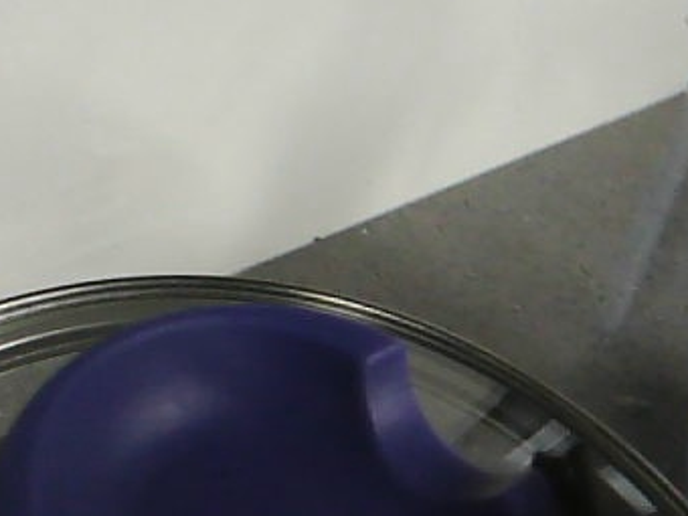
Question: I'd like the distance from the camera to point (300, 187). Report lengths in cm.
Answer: 52.9

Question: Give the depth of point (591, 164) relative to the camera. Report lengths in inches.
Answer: 26.4

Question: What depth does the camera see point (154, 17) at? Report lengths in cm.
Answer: 40.1

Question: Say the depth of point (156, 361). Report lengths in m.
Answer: 0.114

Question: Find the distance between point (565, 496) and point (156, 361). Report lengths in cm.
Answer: 4.7

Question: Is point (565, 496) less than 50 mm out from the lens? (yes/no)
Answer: no

